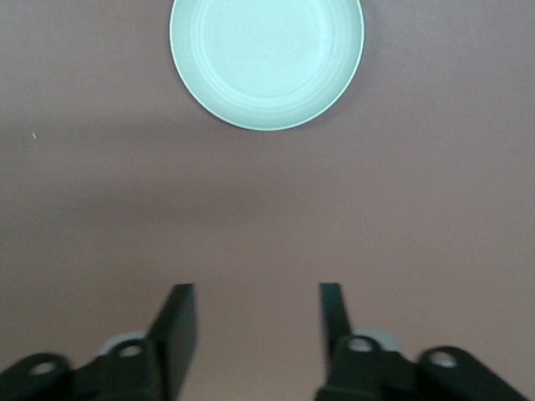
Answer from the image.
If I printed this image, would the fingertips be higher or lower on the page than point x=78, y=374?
higher
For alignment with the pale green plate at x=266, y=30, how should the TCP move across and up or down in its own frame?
left by 0.9 cm; up by 14.2 cm
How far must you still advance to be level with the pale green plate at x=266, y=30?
40.3 cm
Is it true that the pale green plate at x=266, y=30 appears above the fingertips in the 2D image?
yes
